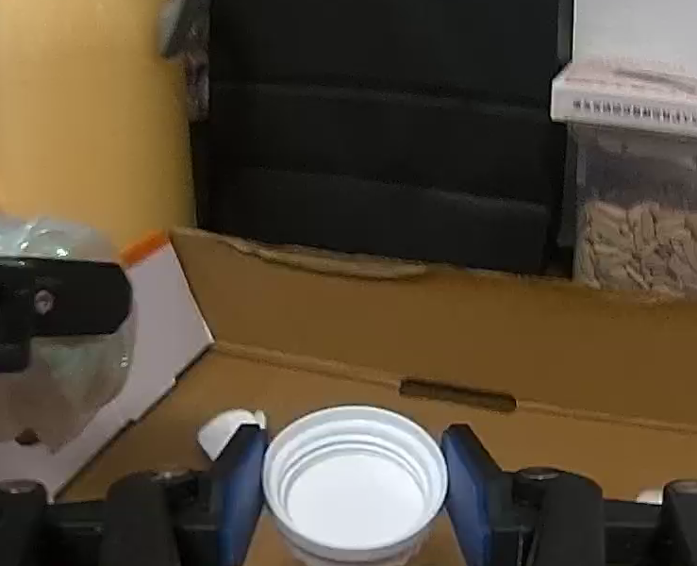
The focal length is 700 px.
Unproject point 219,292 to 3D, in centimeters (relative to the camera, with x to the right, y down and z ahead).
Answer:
(-6.9, 0.5, 37.1)

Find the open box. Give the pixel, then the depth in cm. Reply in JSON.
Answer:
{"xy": [474, 340], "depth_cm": 33.3}

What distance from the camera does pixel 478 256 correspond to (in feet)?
1.502

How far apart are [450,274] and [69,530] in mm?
252

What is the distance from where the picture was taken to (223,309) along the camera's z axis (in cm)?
37.6

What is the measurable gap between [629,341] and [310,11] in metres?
0.302

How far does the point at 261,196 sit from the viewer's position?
514 millimetres

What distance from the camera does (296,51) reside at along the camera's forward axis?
469mm

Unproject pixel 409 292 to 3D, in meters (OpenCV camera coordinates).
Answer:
(0.029, 0.005, 0.334)

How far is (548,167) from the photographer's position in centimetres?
42.2

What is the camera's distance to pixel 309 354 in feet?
1.214

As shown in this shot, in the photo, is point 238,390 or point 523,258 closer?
point 238,390

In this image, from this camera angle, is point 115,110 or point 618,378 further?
point 115,110

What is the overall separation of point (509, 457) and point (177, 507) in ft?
0.770

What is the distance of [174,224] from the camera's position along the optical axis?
0.443 metres

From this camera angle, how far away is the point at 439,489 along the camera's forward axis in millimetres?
120

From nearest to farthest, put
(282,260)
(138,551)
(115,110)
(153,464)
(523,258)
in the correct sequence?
(138,551)
(153,464)
(282,260)
(115,110)
(523,258)

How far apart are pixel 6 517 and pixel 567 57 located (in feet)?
1.389
